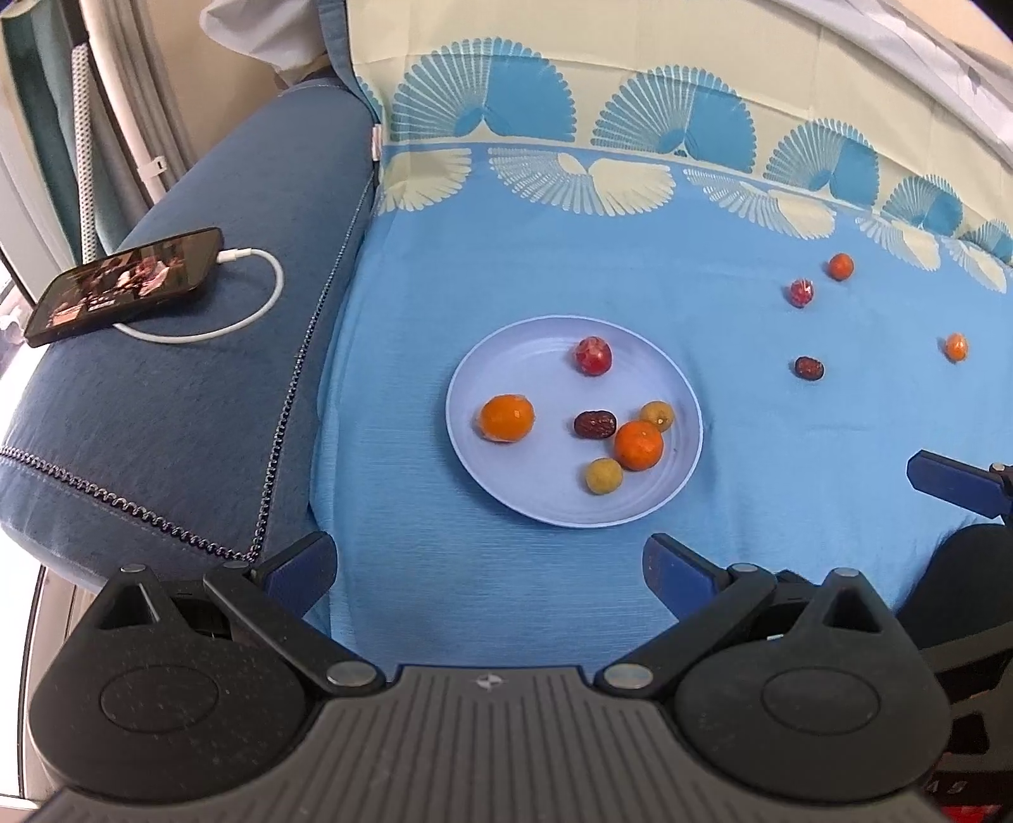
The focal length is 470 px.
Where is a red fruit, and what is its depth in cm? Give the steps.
Location: (592, 355)
Edges: (587, 337), (599, 375)
Apparent span = sqrt((599 - 587)^2 + (375 - 337)^2) = 40 px
Actual span ≈ 3.3 cm
Distance = focal length * actual span / apparent span = 470 * 3.3 / 40 = 38.8 cm
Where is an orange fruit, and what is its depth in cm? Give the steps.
Location: (638, 444)
Edges: (638, 420), (638, 470)
Apparent span = 470 - 420 = 50 px
Actual span ≈ 3.6 cm
Distance = focal length * actual span / apparent span = 470 * 3.6 / 50 = 33.8 cm
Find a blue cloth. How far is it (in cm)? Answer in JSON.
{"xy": [799, 481], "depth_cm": 32.7}
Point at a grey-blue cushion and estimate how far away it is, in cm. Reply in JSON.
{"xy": [184, 432], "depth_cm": 22.0}
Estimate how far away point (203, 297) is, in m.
0.250
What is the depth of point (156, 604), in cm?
6.6
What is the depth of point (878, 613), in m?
0.064
